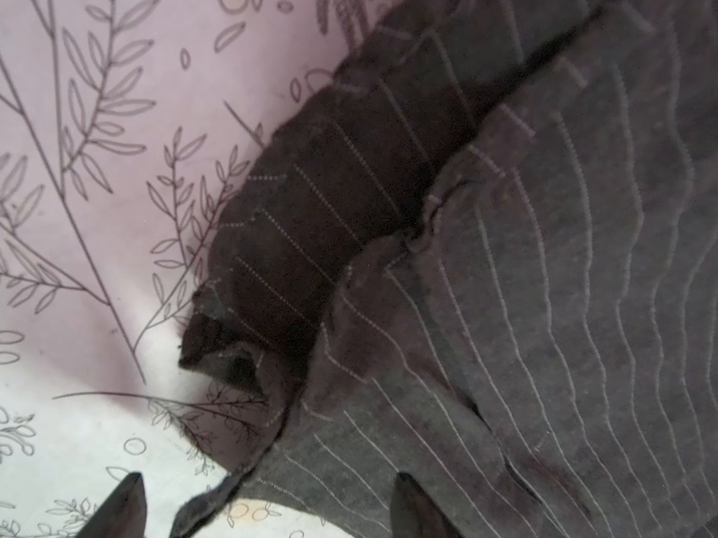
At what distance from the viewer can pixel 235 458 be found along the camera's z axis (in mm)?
119

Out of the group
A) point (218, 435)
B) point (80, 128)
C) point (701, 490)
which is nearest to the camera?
point (80, 128)

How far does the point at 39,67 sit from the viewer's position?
5.8cm

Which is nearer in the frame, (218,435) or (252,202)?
(252,202)

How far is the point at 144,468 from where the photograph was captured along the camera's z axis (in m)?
0.11

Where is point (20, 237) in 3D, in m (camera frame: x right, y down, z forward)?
(-0.067, -0.006, 0.067)

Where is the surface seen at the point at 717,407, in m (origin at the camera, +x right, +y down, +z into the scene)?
(0.140, 0.052, 0.198)

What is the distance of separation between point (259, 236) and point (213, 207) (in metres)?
0.01

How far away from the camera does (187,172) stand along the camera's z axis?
0.08 metres

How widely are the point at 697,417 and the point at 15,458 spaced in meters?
0.24

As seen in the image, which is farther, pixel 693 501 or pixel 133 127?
pixel 693 501

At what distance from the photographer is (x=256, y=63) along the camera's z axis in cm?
7.5

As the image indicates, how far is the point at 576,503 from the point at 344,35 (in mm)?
193

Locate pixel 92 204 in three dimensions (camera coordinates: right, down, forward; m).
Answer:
(-0.054, -0.012, 0.071)

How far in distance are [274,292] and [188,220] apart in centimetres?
2.7

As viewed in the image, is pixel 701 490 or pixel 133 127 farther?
pixel 701 490

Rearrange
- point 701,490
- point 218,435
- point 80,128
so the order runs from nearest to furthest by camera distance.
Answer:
point 80,128
point 218,435
point 701,490

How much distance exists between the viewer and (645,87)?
89 millimetres

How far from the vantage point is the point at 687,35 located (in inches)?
3.48

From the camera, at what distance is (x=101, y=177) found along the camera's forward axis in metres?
0.07

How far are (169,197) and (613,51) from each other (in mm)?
88

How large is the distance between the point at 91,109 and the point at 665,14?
105mm

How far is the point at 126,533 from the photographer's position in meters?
0.07
